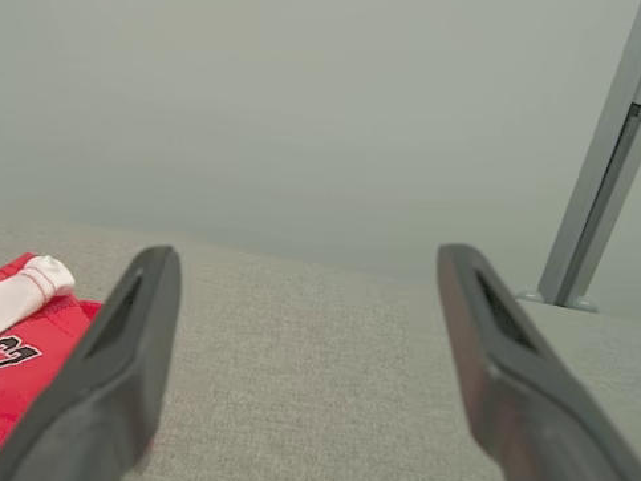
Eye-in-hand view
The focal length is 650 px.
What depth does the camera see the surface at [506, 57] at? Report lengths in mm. About 691mm
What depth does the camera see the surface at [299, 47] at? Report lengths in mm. About 690mm
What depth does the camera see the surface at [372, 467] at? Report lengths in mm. About 310mm
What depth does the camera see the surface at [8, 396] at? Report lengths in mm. About 275mm
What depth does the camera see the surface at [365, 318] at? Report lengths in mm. About 434mm
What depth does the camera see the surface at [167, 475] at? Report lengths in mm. About 287mm
